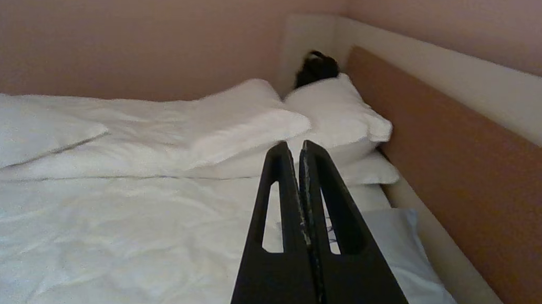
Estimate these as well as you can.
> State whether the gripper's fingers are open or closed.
The gripper's fingers are closed or very nearly closed, with their tips almost together.
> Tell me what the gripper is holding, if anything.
The gripper does not appear to be holding anything.
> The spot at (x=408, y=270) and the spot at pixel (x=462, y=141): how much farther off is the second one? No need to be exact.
Roughly 17 centimeters.
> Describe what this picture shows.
A black gripper is in front of a bed with white bedding and several pale pillows, with a brown panel along the right side and a small dark object behind the pillows.
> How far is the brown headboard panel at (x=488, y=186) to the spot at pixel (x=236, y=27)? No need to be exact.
Roughly 188 centimeters.
